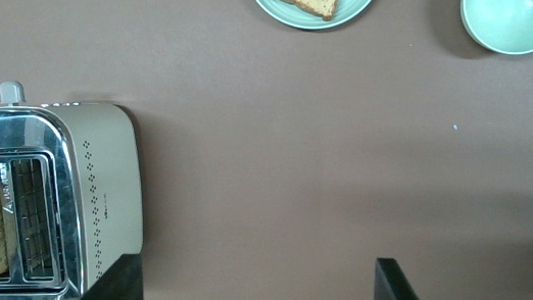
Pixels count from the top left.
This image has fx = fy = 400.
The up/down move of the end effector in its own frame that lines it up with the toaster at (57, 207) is 4.8 centimetres down.
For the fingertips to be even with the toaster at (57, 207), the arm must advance 26.9 centimetres.
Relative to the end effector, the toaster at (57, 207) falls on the left.
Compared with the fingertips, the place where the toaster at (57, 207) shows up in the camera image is higher.
